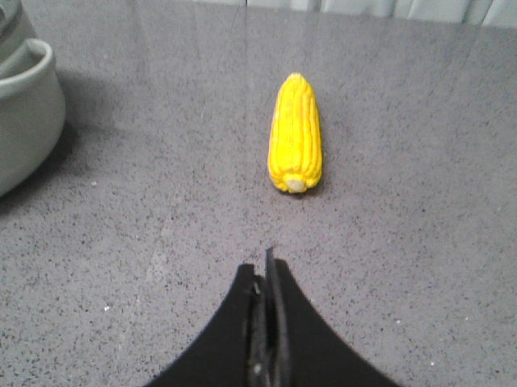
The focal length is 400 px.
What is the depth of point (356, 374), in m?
0.063
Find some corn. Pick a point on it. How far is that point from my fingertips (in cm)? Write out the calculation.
Where the fingertips would meet: at (266, 293), depth ≈ 11.7 cm
Corn: at (295, 157), depth ≈ 36.1 cm
Forward = object depth - fingertip depth = 36.1 - 11.7 = 24.4 cm
Right of the fingertips ≈ 3.3 cm
Down from the fingertips ≈ -5.6 cm
Straight-line distance = √(forward² + right² + down²) = √(24.4² + 3.3² + (-5.6)²) = 25.3 cm
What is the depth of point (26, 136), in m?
0.343
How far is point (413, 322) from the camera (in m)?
0.305
